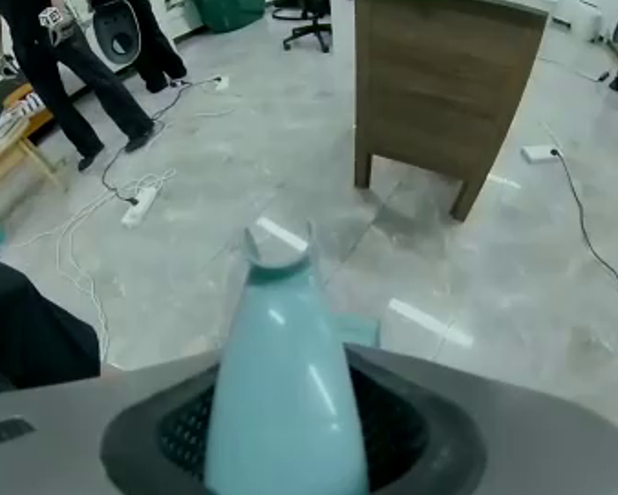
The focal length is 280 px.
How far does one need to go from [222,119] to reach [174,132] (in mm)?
315

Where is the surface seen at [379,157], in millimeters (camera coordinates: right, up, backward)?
(325, 404, -1199)

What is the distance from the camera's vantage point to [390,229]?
99.2 centimetres

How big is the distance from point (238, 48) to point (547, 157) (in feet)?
8.949

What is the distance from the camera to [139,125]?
56.49 inches

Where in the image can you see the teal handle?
(275, 442)

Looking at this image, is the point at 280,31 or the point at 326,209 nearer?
the point at 326,209

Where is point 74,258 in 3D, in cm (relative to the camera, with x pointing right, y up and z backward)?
(-108.6, -8.3, -106.0)

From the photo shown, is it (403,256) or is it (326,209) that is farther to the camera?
(326,209)

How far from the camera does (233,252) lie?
3.306ft

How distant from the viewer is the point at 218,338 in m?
0.844

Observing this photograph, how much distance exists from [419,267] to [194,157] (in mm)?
1201

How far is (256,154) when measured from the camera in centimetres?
130.3

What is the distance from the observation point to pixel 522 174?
3.500ft

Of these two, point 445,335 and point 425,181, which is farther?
point 425,181

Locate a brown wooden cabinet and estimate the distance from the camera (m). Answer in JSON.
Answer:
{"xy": [443, 84], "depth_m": 0.609}

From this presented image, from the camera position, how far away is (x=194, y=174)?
1.271m

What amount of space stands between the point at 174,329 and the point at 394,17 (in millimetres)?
1119

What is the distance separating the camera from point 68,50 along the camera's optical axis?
0.911 meters
